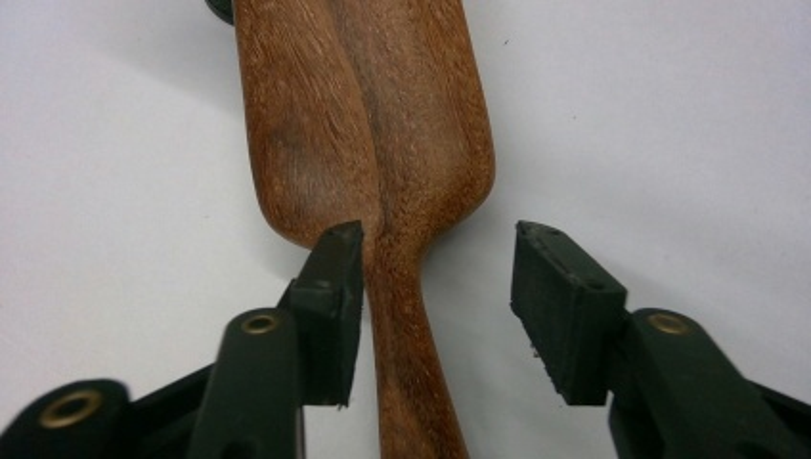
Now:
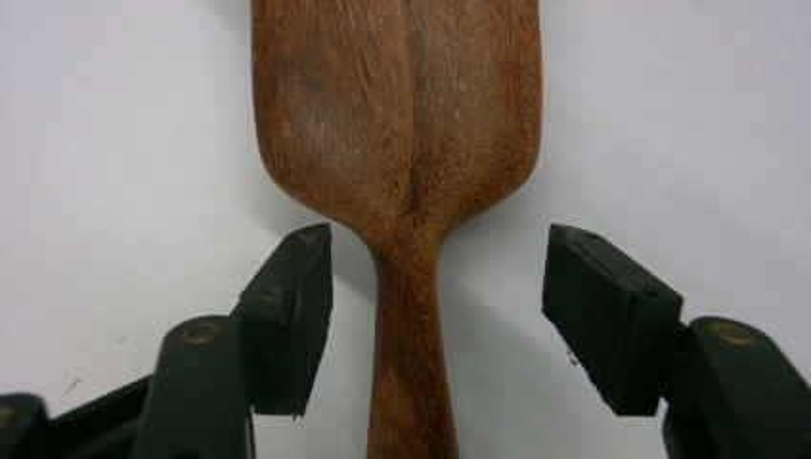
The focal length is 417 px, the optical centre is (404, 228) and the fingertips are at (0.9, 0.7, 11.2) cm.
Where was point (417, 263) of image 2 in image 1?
[399, 279]
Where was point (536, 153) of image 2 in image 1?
[492, 169]
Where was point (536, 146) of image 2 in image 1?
[490, 162]
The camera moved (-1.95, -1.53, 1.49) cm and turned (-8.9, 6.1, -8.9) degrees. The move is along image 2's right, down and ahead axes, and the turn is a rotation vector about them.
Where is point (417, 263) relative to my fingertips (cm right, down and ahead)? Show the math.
Match in image 1: (399, 279)
Lens distortion: small
Corrected for the turn = (399, 279) rotated by (8.9, -6.1, 8.9) degrees = (352, 209)
Parallax in x = 352 - 417 = -65 px
Pixels from centre = 352 - 404 = -52 px
Depth = (focal length * move right - pixels from centre * move ahead) / parallax = (417 * (-1.95) - (-52) * 1.49) / (-65) = (-813.15 - (-77.48)) / (-65) = -735.67 / (-65) = 11.3 cm
Right of the camera = (x - centre x) * depth / focal length = (417 - 404) * 11.3 / 417 = 0.4 cm
Down from the camera = (y - centre y) * depth / focal length = (263 - 228) * 11.3 / 417 = 0.9 cm
From the fingertips = (right, down, depth) - fingertips = (0.4, 0.9, 11.3) - (0.9, 0.7, 11.2) = (-0.5, 0.2, 0.1) cm
Is that point where the fingertips would close? yes
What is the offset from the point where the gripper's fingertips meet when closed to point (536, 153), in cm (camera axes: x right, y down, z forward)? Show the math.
Match in image 1: (492, 169)
Lens distortion: small
Corrected for the turn = (492, 169) rotated by (8.9, -6.1, 8.9) degrees = (462, 114)
Parallax in x = 462 - 536 = -74 px
Pixels from centre = 462 - 404 = 58 px
Depth = (focal length * move right - pixels from centre * move ahead) / parallax = (417 * (-1.95) - 58 * 1.49) / (-74) = (-813.15 - 86.42) / (-74) = -899.57 / (-74) = 12.2 cm
Right of the camera = (x - centre x) * depth / focal length = (536 - 404) * 12.2 / 417 = 3.9 cm
Down from the camera = (y - centre y) * depth / focal length = (153 - 228) * 12.2 / 417 = -2.2 cm
From the fingertips = (right, down, depth) - fingertips = (3.9, -2.2, 12.2) - (0.9, 0.7, 11.2) = (3.0, -2.9, 1.0) cm
Is that point where the fingertips would close? no
